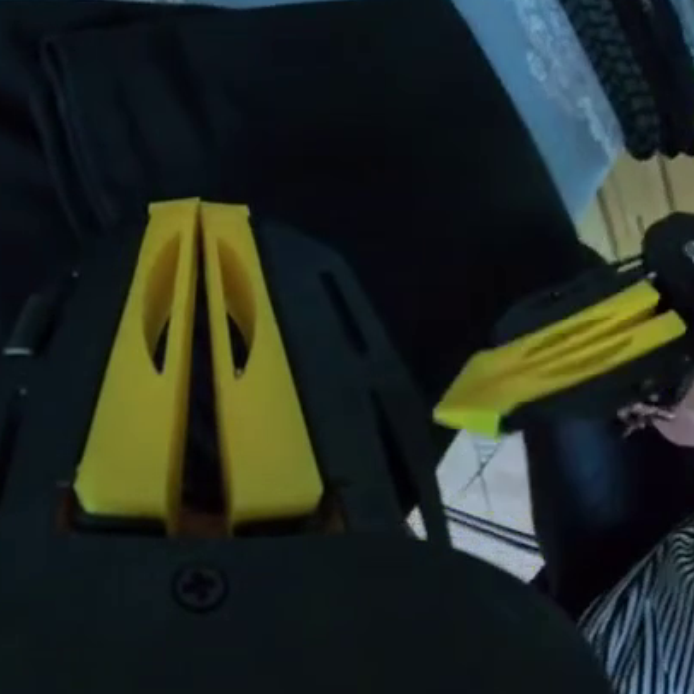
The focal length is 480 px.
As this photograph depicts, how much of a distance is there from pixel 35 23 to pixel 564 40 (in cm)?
90.7

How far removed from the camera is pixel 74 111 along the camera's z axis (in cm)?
20.6

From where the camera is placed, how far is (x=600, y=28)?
75.6 centimetres

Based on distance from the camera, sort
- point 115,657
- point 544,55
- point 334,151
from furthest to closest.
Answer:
point 544,55
point 334,151
point 115,657

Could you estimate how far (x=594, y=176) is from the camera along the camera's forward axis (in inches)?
29.63

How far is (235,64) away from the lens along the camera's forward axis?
275mm

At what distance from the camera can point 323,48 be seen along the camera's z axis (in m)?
0.33

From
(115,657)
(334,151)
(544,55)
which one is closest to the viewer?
(115,657)

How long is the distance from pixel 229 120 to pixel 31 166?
0.13 metres

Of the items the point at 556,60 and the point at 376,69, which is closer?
the point at 376,69

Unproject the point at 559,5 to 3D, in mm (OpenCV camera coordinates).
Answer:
(473, -618, 777)

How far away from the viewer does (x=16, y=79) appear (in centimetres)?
18.2

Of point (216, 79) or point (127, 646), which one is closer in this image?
point (127, 646)

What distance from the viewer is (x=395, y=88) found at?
387 mm

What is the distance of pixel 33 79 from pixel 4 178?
0.06m

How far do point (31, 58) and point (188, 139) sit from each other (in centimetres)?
10.5

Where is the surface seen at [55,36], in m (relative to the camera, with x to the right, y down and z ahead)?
(-0.152, -0.166, 0.190)

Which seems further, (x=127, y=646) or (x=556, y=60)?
(x=556, y=60)

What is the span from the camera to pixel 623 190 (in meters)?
2.11

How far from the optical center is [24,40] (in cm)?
18.0

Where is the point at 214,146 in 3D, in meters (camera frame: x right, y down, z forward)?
(-0.078, -0.122, 0.269)

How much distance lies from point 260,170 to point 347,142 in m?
0.09

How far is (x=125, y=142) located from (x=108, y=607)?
249mm
